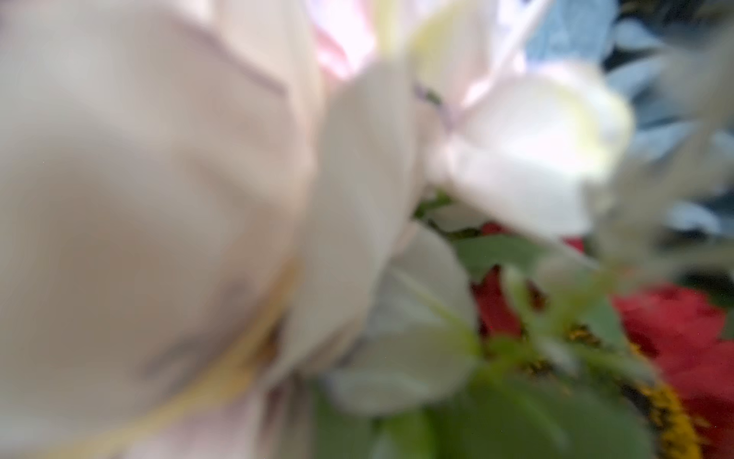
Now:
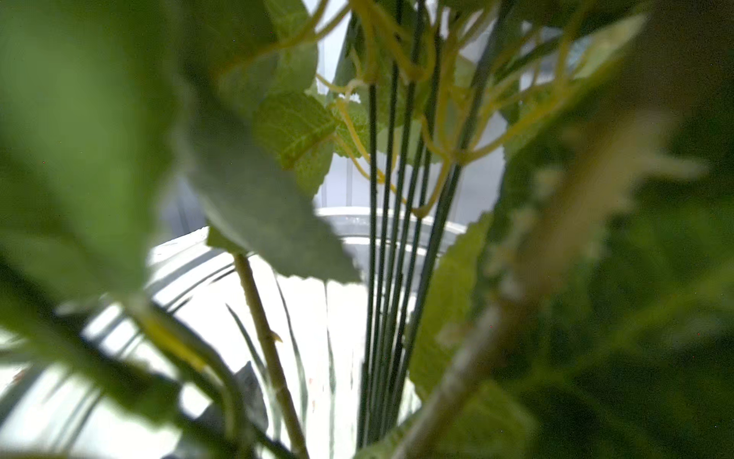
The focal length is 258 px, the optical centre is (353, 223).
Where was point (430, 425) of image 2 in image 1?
moved
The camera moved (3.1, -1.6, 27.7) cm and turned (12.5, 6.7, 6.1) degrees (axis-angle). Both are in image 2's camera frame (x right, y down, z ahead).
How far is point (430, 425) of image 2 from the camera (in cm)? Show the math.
Match in image 1: it moved, so can't triangulate
Depth by eye: about 5.8 cm
